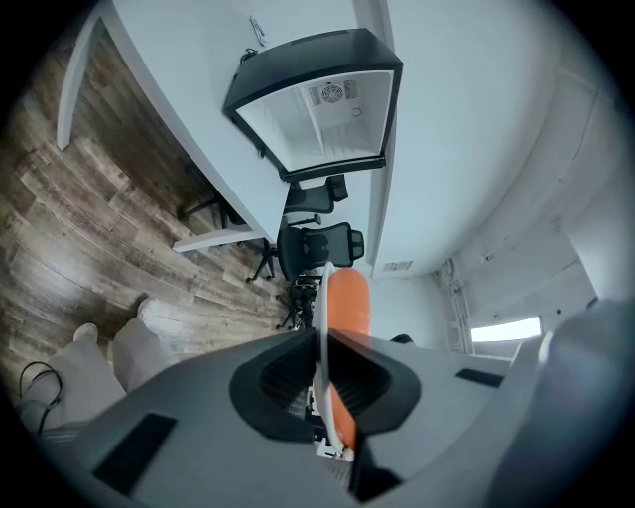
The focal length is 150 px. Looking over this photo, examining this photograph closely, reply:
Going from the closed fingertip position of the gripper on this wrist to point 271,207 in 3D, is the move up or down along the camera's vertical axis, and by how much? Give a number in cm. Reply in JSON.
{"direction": "up", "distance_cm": 24.2}

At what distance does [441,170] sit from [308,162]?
1.237 m

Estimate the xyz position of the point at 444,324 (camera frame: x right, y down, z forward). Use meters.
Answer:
(2.548, 1.407, 2.320)

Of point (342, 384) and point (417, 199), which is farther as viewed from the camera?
point (417, 199)

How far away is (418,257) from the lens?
7.627ft

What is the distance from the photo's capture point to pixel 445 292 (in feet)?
8.392

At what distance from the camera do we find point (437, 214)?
4.769 ft

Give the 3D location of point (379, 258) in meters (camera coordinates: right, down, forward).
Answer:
(1.033, 0.054, 2.427)

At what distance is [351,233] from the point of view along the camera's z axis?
5.339 ft

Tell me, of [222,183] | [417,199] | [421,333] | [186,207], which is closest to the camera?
[222,183]

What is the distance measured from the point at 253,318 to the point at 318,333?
1.583 m

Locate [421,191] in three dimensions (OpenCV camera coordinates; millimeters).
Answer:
(1002, -620, 1230)

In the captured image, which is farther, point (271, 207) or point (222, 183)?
point (271, 207)

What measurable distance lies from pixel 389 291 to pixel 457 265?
4.805 ft

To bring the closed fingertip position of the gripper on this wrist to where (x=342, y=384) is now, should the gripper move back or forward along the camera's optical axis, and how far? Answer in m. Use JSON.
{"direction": "back", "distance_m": 0.028}

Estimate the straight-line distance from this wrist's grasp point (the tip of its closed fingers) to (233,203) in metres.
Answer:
0.453

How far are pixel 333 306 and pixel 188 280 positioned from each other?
111.9 cm

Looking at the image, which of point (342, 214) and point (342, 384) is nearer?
point (342, 384)

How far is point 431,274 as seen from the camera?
2898mm

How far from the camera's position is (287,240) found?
132.3 centimetres

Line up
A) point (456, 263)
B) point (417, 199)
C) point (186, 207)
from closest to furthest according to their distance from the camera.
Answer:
point (186, 207), point (417, 199), point (456, 263)

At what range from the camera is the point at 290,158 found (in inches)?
24.41

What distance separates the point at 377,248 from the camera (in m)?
2.196

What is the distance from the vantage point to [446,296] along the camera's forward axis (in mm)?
2519

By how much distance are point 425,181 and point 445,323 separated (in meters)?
2.874

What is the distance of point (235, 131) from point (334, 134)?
17.31 inches

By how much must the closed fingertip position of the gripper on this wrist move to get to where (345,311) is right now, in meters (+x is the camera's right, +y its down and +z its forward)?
(0.016, -0.004, 0.017)
